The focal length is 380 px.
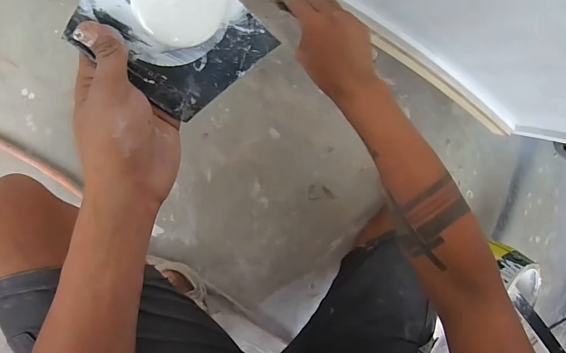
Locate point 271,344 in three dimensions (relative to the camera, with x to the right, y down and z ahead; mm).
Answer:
(-15, 327, 680)

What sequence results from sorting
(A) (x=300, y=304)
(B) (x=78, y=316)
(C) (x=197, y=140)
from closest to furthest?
(B) (x=78, y=316) → (C) (x=197, y=140) → (A) (x=300, y=304)

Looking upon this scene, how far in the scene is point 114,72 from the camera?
21.6 centimetres

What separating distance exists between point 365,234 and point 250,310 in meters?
0.247

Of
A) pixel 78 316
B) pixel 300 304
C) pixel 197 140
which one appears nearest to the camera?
pixel 78 316

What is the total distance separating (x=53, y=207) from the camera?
0.283 m

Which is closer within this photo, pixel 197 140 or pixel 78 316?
pixel 78 316

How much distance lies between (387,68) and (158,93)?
512mm

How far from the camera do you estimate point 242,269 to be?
2.073ft

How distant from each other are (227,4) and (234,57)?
4.2 centimetres

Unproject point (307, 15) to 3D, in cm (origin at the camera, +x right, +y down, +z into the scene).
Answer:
(3.2, -17.9, 39.1)

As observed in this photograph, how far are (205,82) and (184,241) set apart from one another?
0.370 meters

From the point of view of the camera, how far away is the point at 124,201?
0.224 meters

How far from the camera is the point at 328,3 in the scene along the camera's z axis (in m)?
0.402

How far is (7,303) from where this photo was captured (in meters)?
0.252

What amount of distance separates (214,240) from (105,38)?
1.436ft

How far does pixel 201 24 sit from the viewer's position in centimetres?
25.8

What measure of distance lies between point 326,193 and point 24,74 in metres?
0.548

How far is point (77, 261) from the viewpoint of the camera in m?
0.224

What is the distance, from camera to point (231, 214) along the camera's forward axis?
23.94 inches

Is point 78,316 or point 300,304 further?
point 300,304

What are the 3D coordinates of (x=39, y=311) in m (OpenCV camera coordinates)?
(-0.208, 0.116, 0.259)
